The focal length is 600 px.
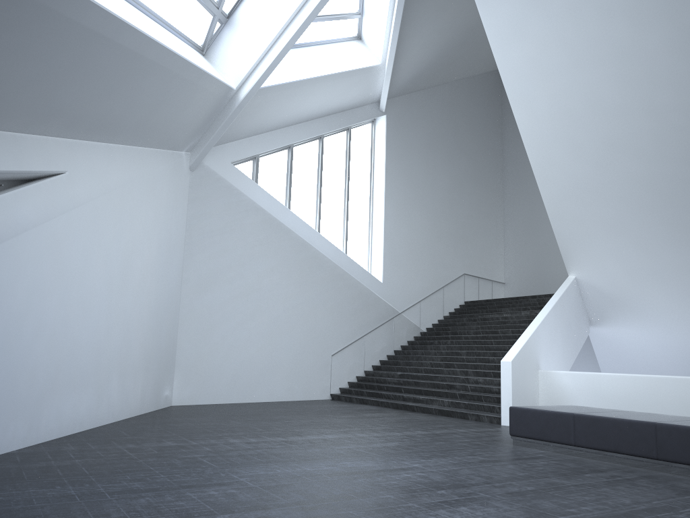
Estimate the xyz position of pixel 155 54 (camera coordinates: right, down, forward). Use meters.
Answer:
(-2.74, -2.95, 8.65)

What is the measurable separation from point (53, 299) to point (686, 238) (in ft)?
40.4

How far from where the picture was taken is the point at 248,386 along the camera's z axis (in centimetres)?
1530

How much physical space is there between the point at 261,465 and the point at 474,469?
243 centimetres

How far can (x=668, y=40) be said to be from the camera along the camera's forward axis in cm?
987

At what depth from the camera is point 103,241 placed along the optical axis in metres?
9.46

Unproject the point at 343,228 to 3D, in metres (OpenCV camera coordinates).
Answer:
(-0.05, -0.97, 19.40)

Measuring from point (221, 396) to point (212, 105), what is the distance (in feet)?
22.7

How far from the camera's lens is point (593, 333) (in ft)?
60.9

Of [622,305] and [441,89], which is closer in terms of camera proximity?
[622,305]

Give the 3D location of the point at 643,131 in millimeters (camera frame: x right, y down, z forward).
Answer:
(5787, -2478, 11597)

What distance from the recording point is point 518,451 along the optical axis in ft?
27.5

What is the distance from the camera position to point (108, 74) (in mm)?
8018

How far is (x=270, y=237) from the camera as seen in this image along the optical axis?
16.3 m

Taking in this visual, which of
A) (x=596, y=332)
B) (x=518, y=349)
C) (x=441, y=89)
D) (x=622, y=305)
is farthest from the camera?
(x=441, y=89)

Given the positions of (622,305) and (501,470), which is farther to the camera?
(622,305)

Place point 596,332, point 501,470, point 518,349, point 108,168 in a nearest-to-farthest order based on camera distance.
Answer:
point 501,470 < point 108,168 < point 518,349 < point 596,332

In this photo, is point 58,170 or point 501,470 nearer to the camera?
point 501,470

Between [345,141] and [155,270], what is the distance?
31.6ft

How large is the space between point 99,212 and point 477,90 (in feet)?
66.3

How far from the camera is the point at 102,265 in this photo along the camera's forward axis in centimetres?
947

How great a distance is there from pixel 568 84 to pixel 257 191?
814 cm

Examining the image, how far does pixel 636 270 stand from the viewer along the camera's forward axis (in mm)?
14856
